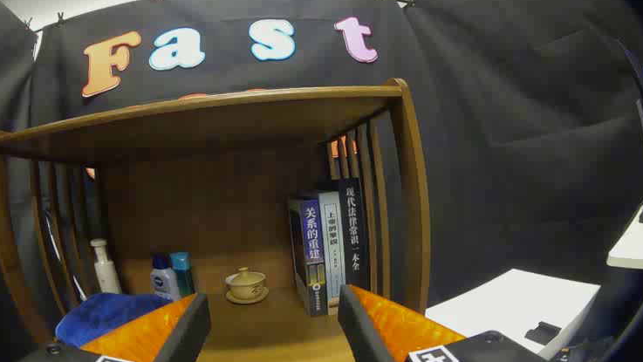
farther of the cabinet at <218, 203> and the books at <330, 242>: cabinet
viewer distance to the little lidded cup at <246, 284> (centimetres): 52.9
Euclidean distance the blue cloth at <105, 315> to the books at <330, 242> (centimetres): 42.1
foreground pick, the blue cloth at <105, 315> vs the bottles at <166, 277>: blue cloth
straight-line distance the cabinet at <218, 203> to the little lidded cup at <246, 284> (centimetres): 22.1
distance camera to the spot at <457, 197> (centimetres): 113.9
